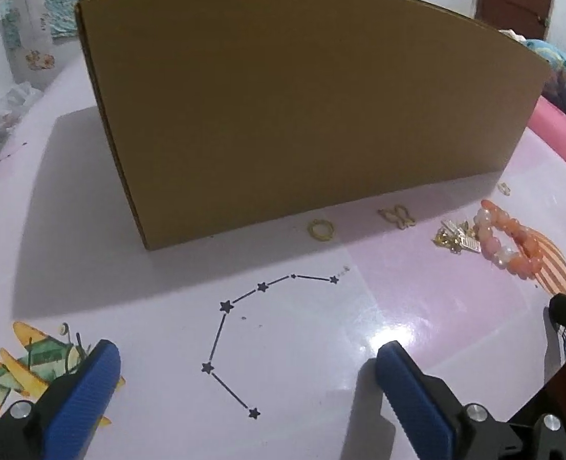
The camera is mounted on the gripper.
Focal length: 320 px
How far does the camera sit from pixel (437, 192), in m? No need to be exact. 0.17 metres
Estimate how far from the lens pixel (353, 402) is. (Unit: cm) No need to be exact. 9 centimetres
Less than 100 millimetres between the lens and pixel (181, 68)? yes
